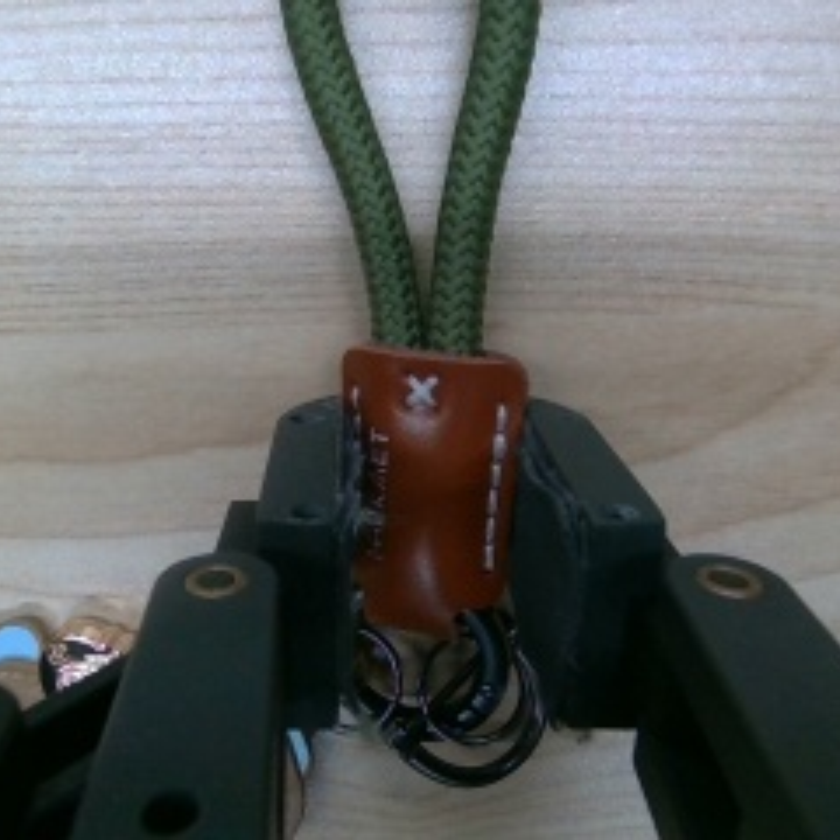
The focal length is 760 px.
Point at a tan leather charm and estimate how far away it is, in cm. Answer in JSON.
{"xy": [432, 404], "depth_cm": 8.0}
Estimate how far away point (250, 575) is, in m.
0.070
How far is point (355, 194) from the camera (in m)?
0.088
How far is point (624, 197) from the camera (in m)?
0.100
